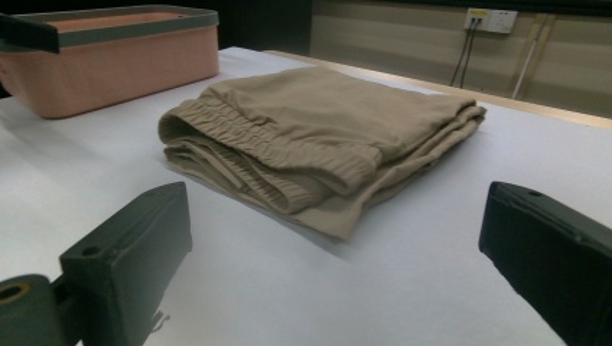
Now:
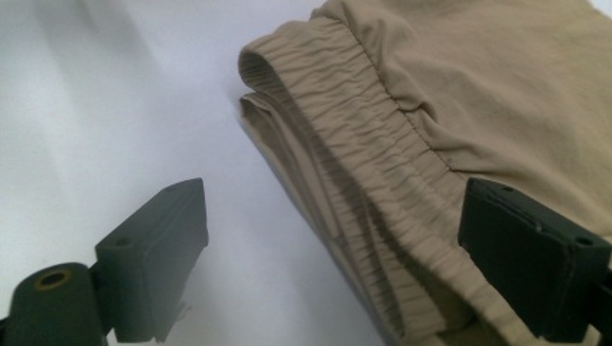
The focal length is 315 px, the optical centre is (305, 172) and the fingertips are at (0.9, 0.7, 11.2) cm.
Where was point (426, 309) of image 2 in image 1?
[295, 188]
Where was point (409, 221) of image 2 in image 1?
[274, 158]
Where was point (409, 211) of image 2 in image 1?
[273, 156]
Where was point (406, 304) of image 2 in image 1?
[283, 188]
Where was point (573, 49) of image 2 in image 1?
[345, 90]
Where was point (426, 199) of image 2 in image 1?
[282, 151]
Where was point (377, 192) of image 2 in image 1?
[252, 152]
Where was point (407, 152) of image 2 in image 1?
[267, 138]
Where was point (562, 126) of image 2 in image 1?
[346, 114]
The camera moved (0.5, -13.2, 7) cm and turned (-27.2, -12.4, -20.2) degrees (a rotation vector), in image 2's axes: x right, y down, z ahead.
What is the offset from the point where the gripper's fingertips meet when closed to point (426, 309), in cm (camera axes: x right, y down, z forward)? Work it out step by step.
Same point in image 1: (295, 188)
Lens distortion: small
With the camera's turn undone = (295, 188) rotated by (27.2, 12.4, 20.2) degrees = (389, 40)
Shift in y = 40 - 309 = -269 px
Pixels from centre = 40 - 172 = -132 px
Depth = (focal length * move down - pixels from centre * move ahead) / shift = (315 * (-13.2) - (-132) * 7) / (-269) = (-4158 - (-924)) / (-269) = -3234 / (-269) = 12.0 cm
Right of the camera = (x - centre x) * depth / focal length = (426 - 305) * 12.0 / 315 = 4.6 cm
Down from the camera = (y - centre y) * depth / focal length = (309 - 172) * 12.0 / 315 = 5.2 cm
Offset = (right, down, depth) - fingertips = (4.6, 5.2, 12.0) - (0.9, 0.7, 11.2) = (3.7, 4.5, 0.8) cm
Between the fingers? no
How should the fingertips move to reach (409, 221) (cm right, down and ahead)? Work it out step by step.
Same point in image 1: (274, 158)
Lens distortion: small
With the camera's turn undone = (274, 158) rotated by (27.2, 12.4, 20.2) degrees = (380, -5)
Shift in y = -5 - 221 = -226 px
Pixels from centre = -5 - 172 = -177 px
Depth = (focal length * move down - pixels from centre * move ahead) / shift = (315 * (-13.2) - (-177) * 7) / (-226) = (-4158 - (-1239)) / (-226) = -2919 / (-226) = 12.9 cm
Right of the camera = (x - centre x) * depth / focal length = (409 - 305) * 12.9 / 315 = 4.3 cm
Down from the camera = (y - centre y) * depth / focal length = (221 - 172) * 12.9 / 315 = 2.0 cm
Offset = (right, down, depth) - fingertips = (4.3, 2.0, 12.9) - (0.9, 0.7, 11.2) = (3.4, 1.3, 1.7) cm
Between the fingers? maybe
